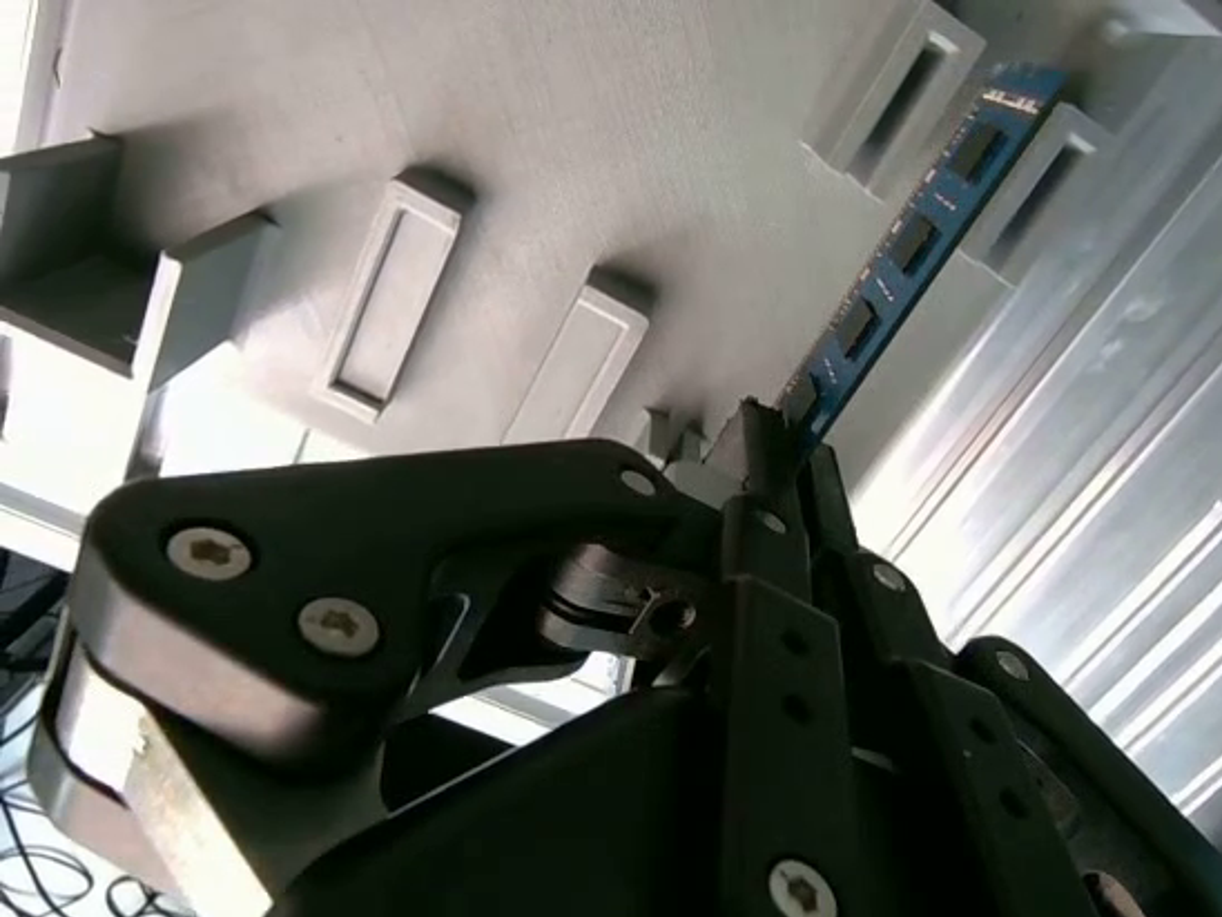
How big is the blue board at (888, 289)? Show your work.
True span ≈ 6.9 cm
Edge pixels: (796, 428), (1038, 66)
Apparent span = sqrt((1038 - 796)^2 + (428 - 66)^2) = 435 px
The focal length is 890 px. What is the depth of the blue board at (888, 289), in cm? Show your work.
Depth = focal length * true span / apparent span = 890 * 6.9 / 435 = 14.1 cm
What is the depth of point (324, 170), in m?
0.200
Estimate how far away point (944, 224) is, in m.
0.142
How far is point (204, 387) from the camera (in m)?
0.233
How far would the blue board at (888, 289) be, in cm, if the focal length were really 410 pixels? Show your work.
Depth = focal length * true span / apparent span = 410 * 6.9 / 435 = 6.5 cm
